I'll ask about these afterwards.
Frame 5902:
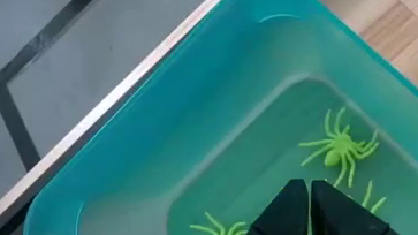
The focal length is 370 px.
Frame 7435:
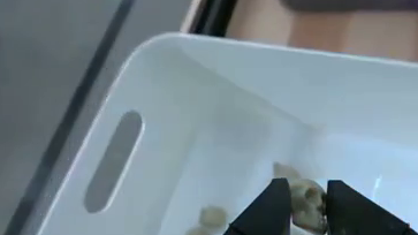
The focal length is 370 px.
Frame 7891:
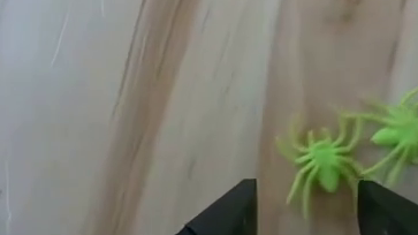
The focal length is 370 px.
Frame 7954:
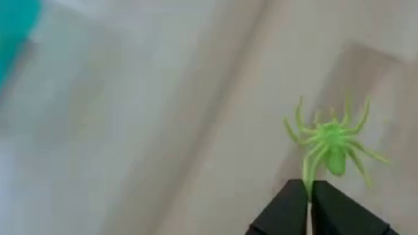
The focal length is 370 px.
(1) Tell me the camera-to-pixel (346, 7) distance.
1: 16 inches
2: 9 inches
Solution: 2
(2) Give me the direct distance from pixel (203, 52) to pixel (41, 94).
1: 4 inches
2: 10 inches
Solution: 1
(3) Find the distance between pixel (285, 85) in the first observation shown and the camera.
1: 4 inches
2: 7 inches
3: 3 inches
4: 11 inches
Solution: 2
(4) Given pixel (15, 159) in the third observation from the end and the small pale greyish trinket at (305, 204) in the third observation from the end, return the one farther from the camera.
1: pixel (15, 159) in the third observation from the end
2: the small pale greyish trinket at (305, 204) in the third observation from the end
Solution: 1
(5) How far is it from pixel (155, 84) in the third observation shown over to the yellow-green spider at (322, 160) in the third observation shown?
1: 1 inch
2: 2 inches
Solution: 2
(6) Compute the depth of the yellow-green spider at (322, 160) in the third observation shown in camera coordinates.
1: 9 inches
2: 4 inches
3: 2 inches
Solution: 2
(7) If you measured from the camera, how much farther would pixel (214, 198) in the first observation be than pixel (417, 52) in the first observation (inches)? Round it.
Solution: 1 inch
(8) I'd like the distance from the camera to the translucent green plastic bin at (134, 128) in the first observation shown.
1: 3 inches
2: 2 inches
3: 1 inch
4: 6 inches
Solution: 4
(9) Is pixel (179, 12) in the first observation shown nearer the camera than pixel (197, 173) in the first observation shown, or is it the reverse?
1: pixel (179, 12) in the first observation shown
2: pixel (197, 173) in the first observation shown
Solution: 2
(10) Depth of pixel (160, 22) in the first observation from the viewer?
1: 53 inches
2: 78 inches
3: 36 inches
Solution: 1
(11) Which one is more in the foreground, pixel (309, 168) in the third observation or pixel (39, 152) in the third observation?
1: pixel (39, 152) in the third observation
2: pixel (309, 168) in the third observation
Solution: 2
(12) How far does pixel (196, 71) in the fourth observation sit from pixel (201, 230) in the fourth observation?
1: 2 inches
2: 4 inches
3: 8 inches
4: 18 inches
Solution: 2
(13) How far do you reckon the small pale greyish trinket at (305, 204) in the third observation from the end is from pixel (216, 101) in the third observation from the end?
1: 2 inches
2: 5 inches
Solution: 2
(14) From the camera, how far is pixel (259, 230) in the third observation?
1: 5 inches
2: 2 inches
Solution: 1
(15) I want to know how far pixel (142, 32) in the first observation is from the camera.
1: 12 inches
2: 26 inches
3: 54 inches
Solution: 3
